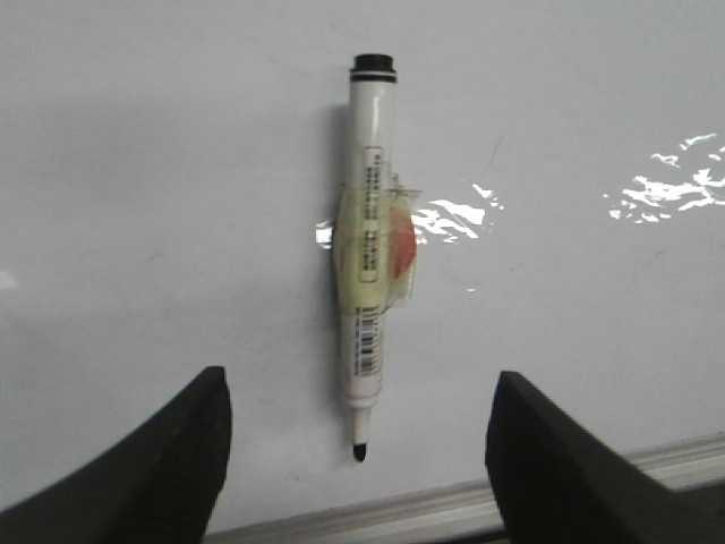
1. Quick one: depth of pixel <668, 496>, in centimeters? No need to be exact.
7 centimeters
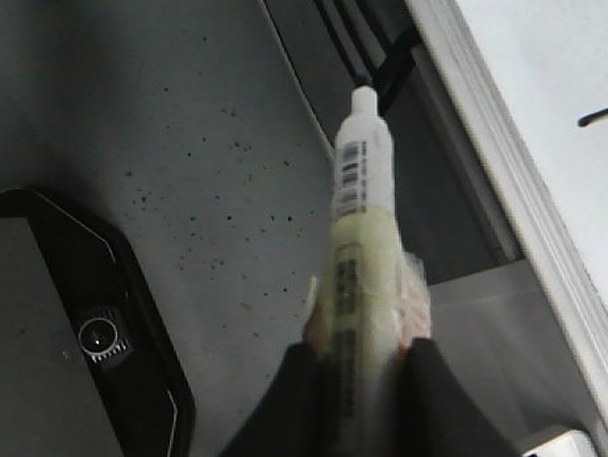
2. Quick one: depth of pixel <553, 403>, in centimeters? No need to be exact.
42 centimeters
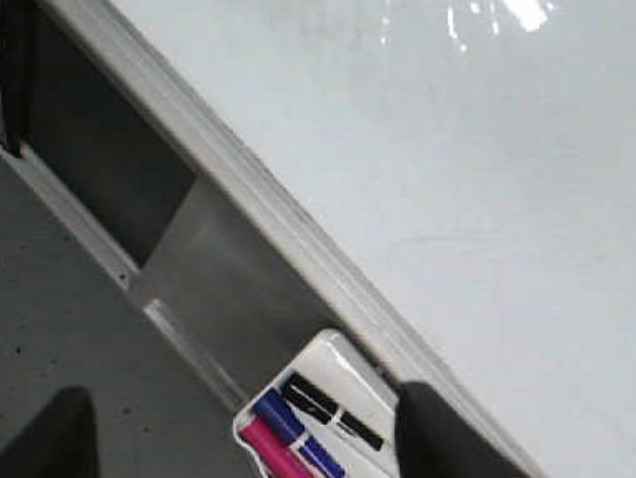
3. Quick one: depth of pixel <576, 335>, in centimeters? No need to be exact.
30 centimeters
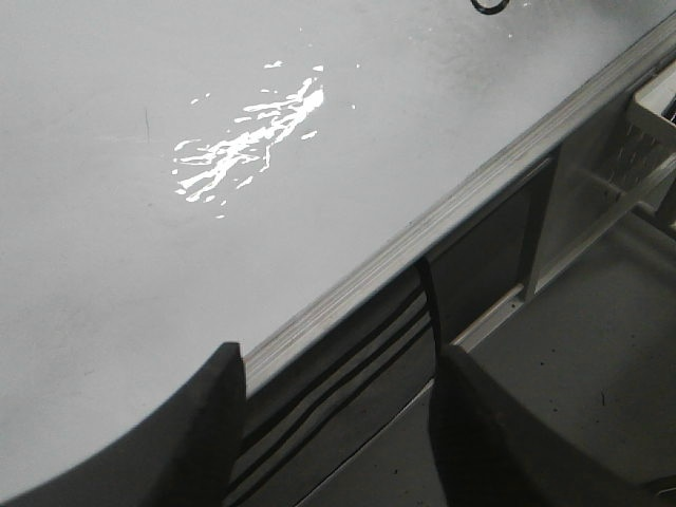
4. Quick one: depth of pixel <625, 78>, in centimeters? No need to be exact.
34 centimeters
